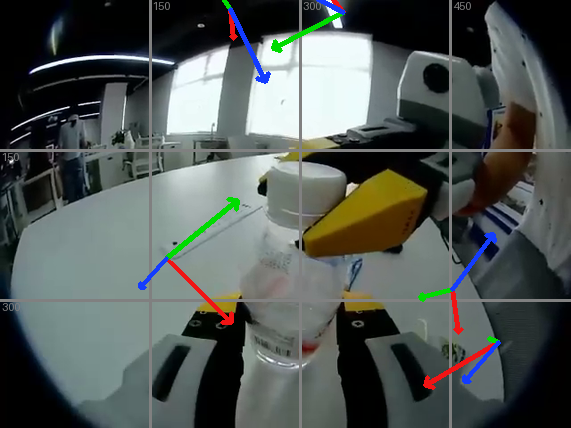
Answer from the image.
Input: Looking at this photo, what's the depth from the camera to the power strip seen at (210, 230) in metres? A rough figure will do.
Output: 0.4 m
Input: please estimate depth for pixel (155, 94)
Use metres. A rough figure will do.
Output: 3.2 m
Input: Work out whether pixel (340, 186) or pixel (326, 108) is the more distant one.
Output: pixel (326, 108)
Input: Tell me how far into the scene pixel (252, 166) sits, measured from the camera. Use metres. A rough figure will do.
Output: 1.0 m
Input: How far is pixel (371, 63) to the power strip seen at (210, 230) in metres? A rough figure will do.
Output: 2.7 m
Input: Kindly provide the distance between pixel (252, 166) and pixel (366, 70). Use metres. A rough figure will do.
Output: 2.2 m
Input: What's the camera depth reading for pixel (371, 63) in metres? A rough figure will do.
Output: 1.7 m
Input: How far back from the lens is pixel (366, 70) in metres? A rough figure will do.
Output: 1.8 m
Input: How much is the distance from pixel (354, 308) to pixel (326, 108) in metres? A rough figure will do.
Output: 2.6 m
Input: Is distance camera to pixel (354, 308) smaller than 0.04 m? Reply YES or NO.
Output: NO
